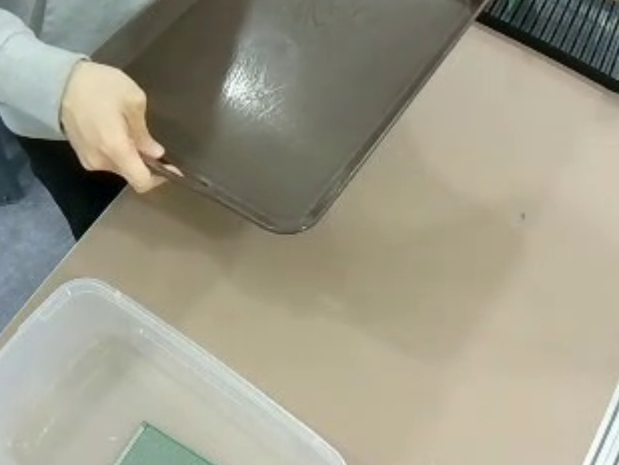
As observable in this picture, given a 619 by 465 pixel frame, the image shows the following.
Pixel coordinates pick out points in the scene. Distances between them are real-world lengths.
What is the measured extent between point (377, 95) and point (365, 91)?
1.2 centimetres

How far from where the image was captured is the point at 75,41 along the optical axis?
2.381 ft

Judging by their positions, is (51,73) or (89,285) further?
(89,285)

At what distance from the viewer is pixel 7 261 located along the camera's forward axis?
1706 millimetres

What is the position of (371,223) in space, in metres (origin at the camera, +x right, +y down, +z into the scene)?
(0.071, -0.010, 0.818)

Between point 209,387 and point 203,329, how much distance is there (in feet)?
0.300

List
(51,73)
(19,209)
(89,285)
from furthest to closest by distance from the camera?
(19,209)
(89,285)
(51,73)

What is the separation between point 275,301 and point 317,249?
78mm

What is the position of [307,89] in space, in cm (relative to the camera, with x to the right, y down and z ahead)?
(0.0, -13.8, 68.9)

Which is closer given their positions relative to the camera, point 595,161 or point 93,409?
point 93,409

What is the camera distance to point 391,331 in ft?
2.483

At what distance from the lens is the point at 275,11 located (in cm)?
74.1

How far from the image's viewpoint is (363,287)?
2.552 feet

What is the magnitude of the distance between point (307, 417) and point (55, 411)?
25.6cm

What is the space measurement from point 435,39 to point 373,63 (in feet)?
0.244

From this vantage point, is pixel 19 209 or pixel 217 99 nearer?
pixel 217 99

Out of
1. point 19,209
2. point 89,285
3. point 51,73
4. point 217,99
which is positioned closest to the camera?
point 51,73

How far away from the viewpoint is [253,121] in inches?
26.49

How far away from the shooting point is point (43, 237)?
1746mm

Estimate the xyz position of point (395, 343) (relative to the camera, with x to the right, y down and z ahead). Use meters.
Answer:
(0.092, 0.116, 0.751)

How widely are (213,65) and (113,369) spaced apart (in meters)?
0.327

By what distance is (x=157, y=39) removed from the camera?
727 millimetres

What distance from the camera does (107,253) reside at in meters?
0.777
